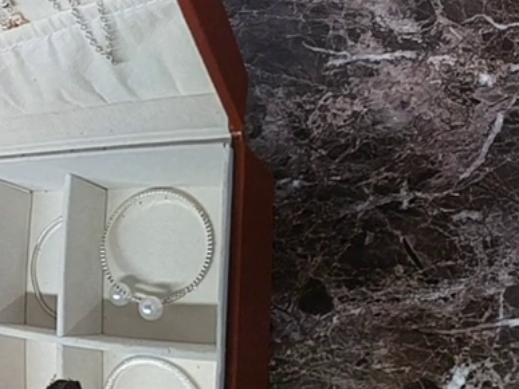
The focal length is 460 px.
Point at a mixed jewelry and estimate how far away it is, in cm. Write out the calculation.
Pixel: (122, 294)
Endpoints: (129, 303), (184, 193)
Size in pixels = sqrt((184 - 129)**2 + (303 - 193)**2) = 123 px
True size ~ 6.1 cm
Distance from the camera = focal length * true size / size in pixels = 460 * 6.1 / 123 = 22.8 cm
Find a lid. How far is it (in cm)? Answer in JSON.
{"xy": [30, 87], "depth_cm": 18.1}
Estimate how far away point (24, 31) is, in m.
0.155
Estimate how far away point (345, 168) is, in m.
0.218
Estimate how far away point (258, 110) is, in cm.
23.8
